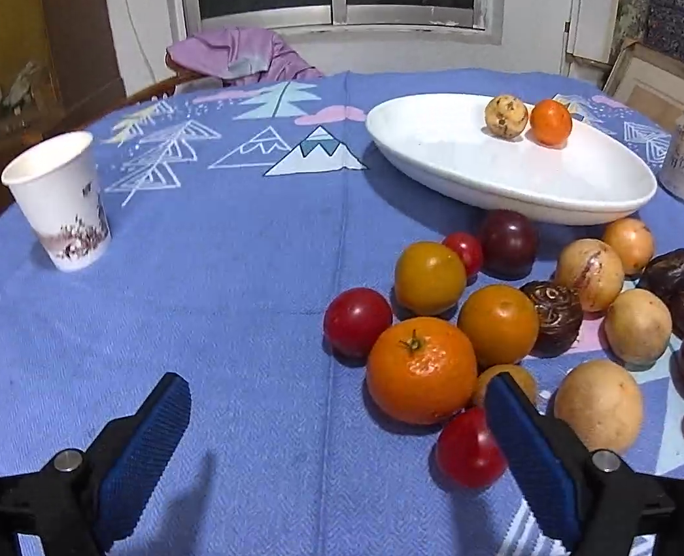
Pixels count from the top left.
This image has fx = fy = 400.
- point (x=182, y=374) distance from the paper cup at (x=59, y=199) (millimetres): 147
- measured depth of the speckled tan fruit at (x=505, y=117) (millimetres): 354
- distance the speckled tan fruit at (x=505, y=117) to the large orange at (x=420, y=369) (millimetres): 313
